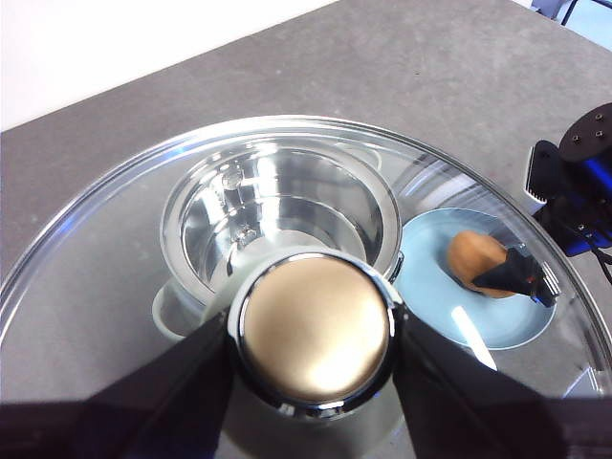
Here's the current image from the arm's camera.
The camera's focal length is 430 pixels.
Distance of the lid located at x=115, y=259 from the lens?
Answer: Looks like 21.9 inches.
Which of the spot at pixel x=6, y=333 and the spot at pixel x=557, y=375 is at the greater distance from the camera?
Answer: The spot at pixel x=557, y=375, I'd say.
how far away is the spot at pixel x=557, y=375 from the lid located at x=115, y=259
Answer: About 21.3 inches apart.
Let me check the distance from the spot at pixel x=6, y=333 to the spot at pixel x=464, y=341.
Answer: 17.7 inches
